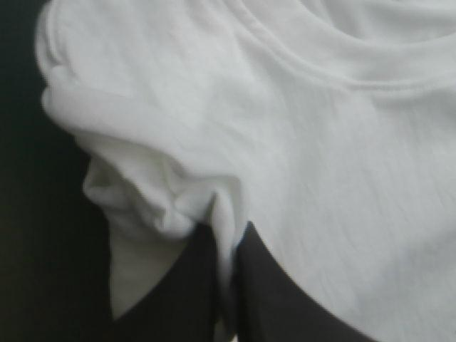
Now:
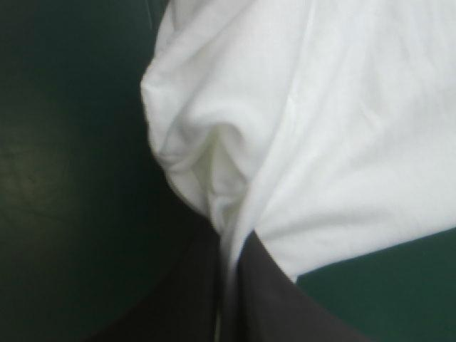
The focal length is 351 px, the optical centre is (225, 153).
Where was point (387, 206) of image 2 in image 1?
out of view
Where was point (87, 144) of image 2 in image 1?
out of view
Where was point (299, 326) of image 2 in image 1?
on the gripper
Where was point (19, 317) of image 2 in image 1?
out of view
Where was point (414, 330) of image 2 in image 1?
out of view
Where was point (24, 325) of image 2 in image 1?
out of view
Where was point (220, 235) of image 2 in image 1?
on the gripper
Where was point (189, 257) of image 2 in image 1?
on the gripper
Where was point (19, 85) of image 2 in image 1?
out of view
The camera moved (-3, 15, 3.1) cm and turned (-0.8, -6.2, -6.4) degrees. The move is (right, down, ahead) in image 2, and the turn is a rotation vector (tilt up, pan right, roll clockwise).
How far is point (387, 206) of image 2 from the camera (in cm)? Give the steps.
In image 1: out of view, so can't triangulate
Depth: about 16.0 cm
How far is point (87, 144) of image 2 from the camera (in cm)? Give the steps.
In image 1: out of view, so can't triangulate
Depth: about 14.4 cm
